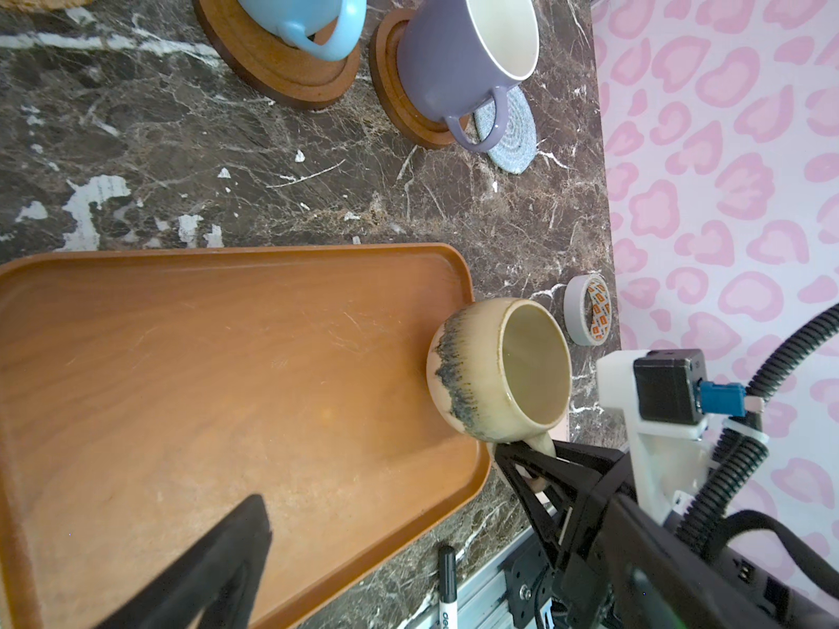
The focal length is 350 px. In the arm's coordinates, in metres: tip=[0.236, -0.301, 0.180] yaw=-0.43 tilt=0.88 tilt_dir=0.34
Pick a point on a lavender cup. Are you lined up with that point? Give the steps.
Lavender cup: at (469, 42)
Spot straight below the gripper: (251, 423)
Error right in the image ~ 0.105 m
Error up in the image ~ 0.239 m
Image right, in the arm's axes = (cos(yaw), sin(yaw)) = (cos(-0.43), sin(-0.43)) = (0.909, -0.417)
Image up, in the arm's axes = (-sin(yaw), cos(yaw)) = (0.417, 0.909)
Move = error right * image right + error up * image up = 0.105 * (0.909, -0.417) + 0.239 * (0.417, 0.909) = (0.195, 0.173) m
New position = tip + move = (0.236, -0.301) + (0.195, 0.173) = (0.431, -0.128) m
Distance to move = sqrt(0.195**2 + 0.173**2) = 0.261 m
Lined up (within 0.02 m)? 0.261 >= 0.02, so no
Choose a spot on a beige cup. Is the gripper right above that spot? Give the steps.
Beige cup: at (496, 363)
Spot straight below the gripper: (251, 423)
Error right in the image ~ 0.119 m
Error up in the image ~ 0.034 m
Image right, in the arm's axes = (cos(yaw), sin(yaw)) = (cos(-0.43), sin(-0.43)) = (0.909, -0.417)
Image up, in the arm's axes = (-sin(yaw), cos(yaw)) = (0.417, 0.909)
Move = error right * image right + error up * image up = 0.119 * (0.909, -0.417) + 0.034 * (0.417, 0.909) = (0.122, -0.019) m
New position = tip + move = (0.236, -0.301) + (0.122, -0.019) = (0.358, -0.320) m
Distance to move = sqrt(0.122**2 + (-0.019)**2) = 0.123 m
Lined up (within 0.02 m)? 0.123 >= 0.02, so no
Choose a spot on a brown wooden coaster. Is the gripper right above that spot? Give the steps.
Brown wooden coaster: at (304, 82)
Spot straight below the gripper: (251, 423)
Error right in the image ~ 0.023 m
Error up in the image ~ 0.217 m
Image right, in the arm's axes = (cos(yaw), sin(yaw)) = (cos(-0.43), sin(-0.43)) = (0.909, -0.417)
Image up, in the arm's axes = (-sin(yaw), cos(yaw)) = (0.417, 0.909)
Move = error right * image right + error up * image up = 0.023 * (0.909, -0.417) + 0.217 * (0.417, 0.909) = (0.111, 0.188) m
New position = tip + move = (0.236, -0.301) + (0.111, 0.188) = (0.347, -0.113) m
Distance to move = sqrt(0.111**2 + 0.188**2) = 0.218 m
Lined up (within 0.02 m)? 0.218 >= 0.02, so no
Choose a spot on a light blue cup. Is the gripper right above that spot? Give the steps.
Light blue cup: at (301, 20)
Spot straight below the gripper: (251, 423)
Error right in the image ~ 0.008 m
Error up in the image ~ 0.230 m
Image right, in the arm's axes = (cos(yaw), sin(yaw)) = (cos(-0.43), sin(-0.43)) = (0.909, -0.417)
Image up, in the arm's axes = (-sin(yaw), cos(yaw)) = (0.417, 0.909)
Move = error right * image right + error up * image up = 0.008 * (0.909, -0.417) + 0.230 * (0.417, 0.909) = (0.103, 0.206) m
New position = tip + move = (0.236, -0.301) + (0.103, 0.206) = (0.339, -0.095) m
Distance to move = sqrt(0.103**2 + 0.206**2) = 0.230 m
Lined up (within 0.02 m)? 0.230 >= 0.02, so no
